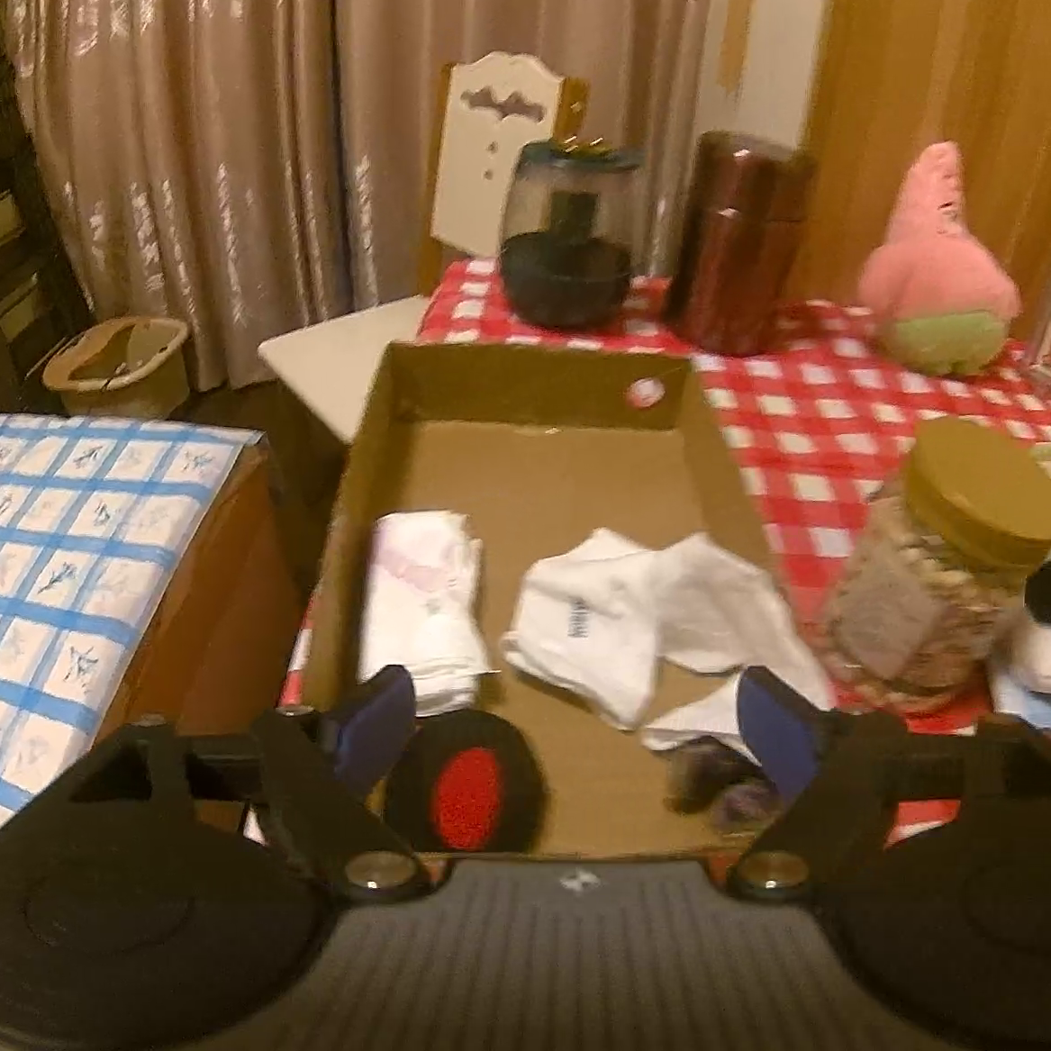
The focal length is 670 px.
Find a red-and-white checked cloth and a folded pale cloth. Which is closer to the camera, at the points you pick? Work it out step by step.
Red-and-white checked cloth: pixel (849, 413), depth ≈ 53.4 cm
Folded pale cloth: pixel (421, 602), depth ≈ 31.3 cm
Depths: 31.3 < 53.4
Answer: folded pale cloth
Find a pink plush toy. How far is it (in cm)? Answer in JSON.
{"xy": [939, 269], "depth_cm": 54.0}
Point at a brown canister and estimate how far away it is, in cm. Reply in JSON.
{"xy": [737, 242], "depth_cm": 52.7}
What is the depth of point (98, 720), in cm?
53.2
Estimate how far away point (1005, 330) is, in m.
0.576
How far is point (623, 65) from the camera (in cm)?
117.9
